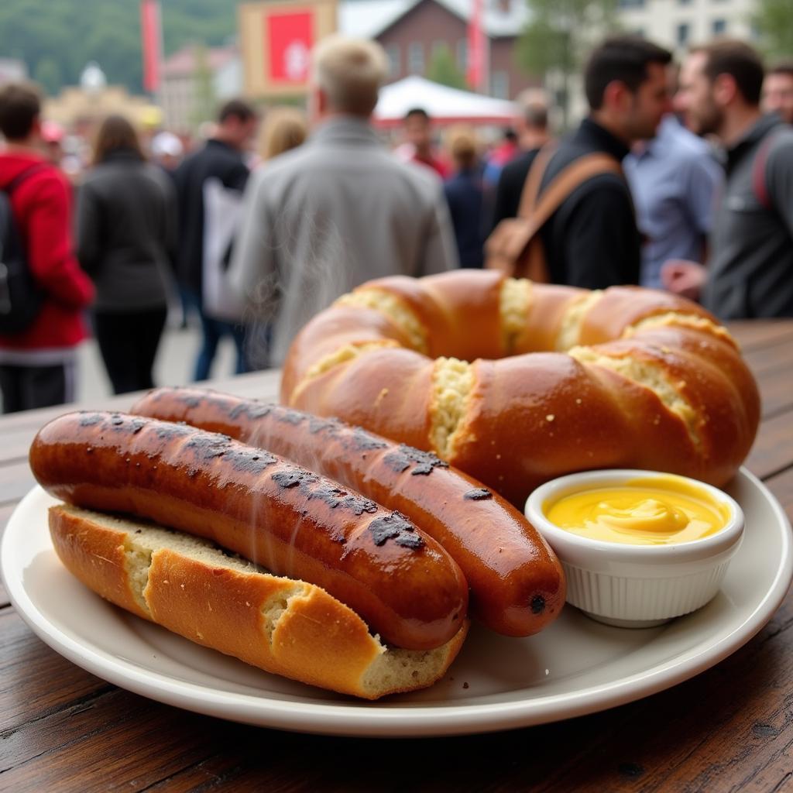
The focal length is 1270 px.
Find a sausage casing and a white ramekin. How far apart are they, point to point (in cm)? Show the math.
Sausage casing: pixel (259, 516), depth ≈ 38.4 cm
White ramekin: pixel (635, 565), depth ≈ 39.5 cm
Offset in the image plane ≈ 11.7 cm
Depth offset = 39.5 - 38.4 = 1.1 cm
Straight-line distance = sqrt(offset in the image plane^2 + depth offset^2) = sqrt(11.7^2 + 1.1^2) = 11.8 cm
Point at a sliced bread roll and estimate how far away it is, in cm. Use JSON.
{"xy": [239, 605], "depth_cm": 37.4}
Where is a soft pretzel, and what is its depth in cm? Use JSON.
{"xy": [530, 377], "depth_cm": 46.3}
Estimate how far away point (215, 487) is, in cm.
39.5
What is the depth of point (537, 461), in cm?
45.2
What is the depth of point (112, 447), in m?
0.419
